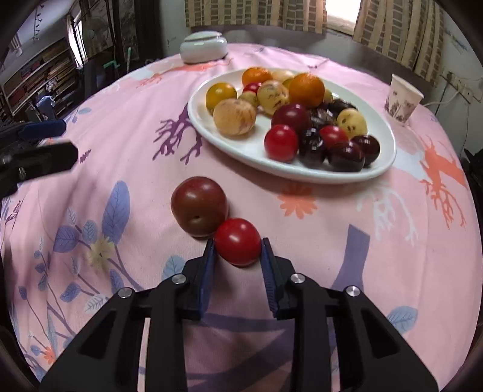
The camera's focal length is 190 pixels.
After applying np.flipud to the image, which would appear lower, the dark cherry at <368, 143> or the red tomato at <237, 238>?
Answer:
The dark cherry
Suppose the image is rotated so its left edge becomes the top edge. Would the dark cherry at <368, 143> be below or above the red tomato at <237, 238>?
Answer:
Below
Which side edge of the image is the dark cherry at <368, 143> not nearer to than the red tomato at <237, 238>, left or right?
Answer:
Left
